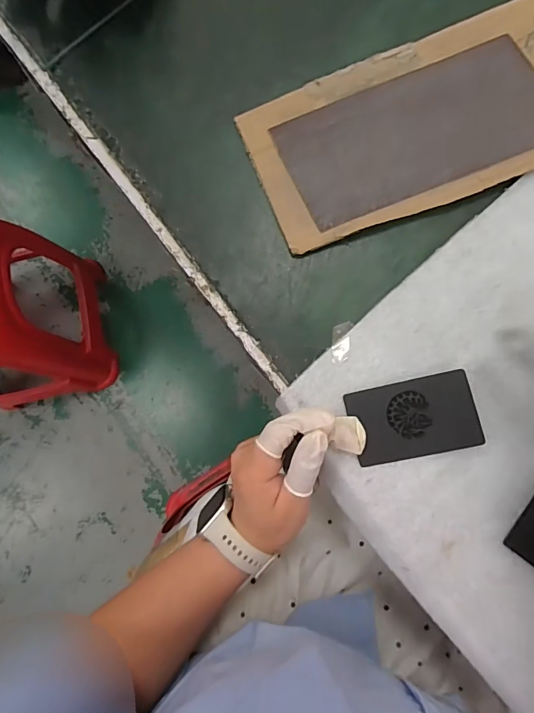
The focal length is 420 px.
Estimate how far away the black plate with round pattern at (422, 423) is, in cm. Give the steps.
Opposite edges: (346, 414), (470, 387)
Physical size ≈ 9.0 cm
Size in the image = sqrt((470 - 346)^2 + (414 - 387)^2) = 127 px
Depth = focal length * physical size / size in the image = 420 * 9.0 / 127 = 29.8 cm
